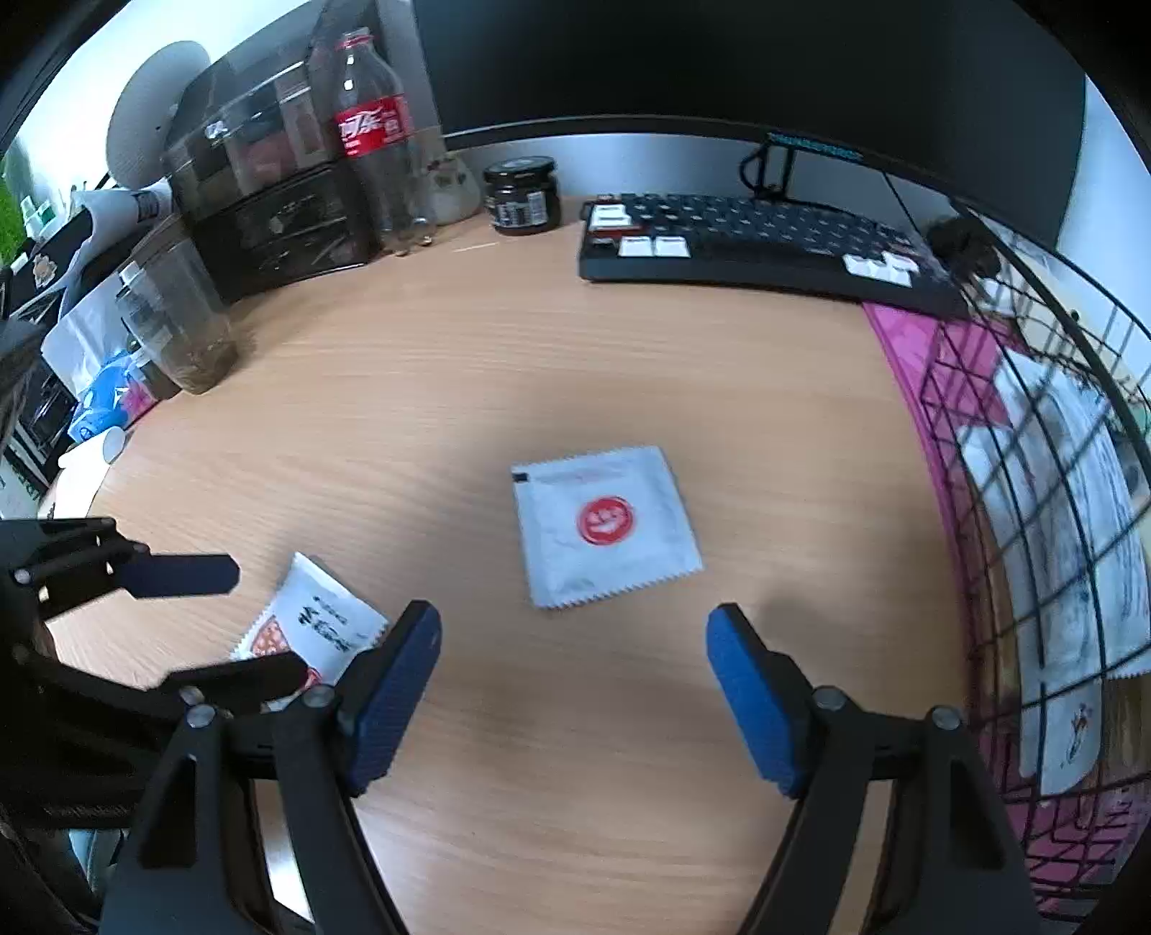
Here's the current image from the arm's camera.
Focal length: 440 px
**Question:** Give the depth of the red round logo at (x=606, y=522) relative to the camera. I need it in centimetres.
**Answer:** roughly 17.3 centimetres

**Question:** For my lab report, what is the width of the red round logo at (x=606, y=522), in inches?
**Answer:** roughly 0.9 inches

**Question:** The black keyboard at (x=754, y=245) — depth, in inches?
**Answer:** roughly 10.3 inches

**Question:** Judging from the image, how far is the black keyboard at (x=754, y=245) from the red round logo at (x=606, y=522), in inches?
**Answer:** roughly 9.3 inches

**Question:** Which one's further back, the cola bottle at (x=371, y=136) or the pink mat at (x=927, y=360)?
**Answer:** the cola bottle

